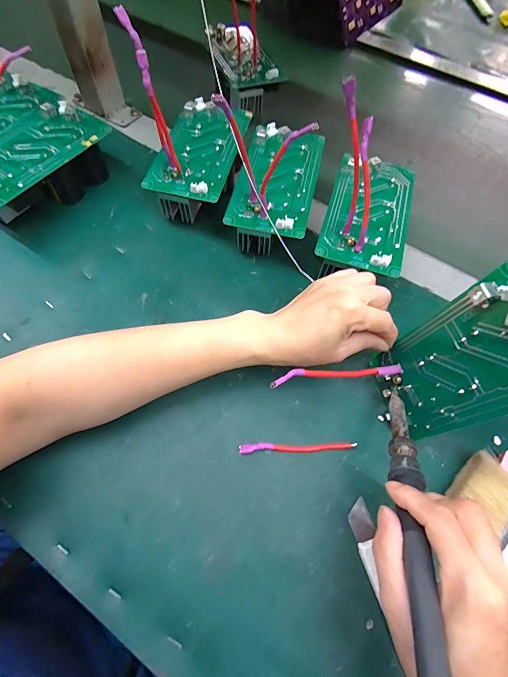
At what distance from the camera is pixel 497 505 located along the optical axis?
0.808 feet

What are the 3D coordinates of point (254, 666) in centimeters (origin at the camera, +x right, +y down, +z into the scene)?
(0.0, 21.9, 22.1)

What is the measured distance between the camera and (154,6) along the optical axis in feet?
2.366

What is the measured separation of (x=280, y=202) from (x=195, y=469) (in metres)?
0.263

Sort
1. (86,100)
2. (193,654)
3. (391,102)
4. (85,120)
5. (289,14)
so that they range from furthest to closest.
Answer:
1. (289,14)
2. (391,102)
3. (86,100)
4. (85,120)
5. (193,654)

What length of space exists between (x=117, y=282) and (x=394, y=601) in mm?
338

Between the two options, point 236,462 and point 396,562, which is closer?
point 396,562

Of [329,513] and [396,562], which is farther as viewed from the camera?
[329,513]

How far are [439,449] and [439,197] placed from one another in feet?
1.167

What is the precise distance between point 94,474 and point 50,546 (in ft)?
0.173

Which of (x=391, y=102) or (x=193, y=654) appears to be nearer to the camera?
(x=193, y=654)

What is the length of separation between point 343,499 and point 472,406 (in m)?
0.121

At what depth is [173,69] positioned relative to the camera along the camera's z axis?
587mm

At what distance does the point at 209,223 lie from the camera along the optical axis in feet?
1.296

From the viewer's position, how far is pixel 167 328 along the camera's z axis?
10.35 inches

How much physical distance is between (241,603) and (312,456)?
116mm

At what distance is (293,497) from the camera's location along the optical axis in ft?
0.868

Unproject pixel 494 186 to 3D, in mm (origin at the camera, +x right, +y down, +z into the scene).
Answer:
(330, -209, 456)

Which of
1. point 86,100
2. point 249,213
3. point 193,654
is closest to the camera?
point 193,654

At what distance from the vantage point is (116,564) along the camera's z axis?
0.240m

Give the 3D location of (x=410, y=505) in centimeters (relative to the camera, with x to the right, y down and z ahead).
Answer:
(8.9, 9.5, 18.9)

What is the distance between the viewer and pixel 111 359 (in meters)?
0.238

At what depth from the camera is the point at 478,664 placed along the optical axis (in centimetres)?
14.7
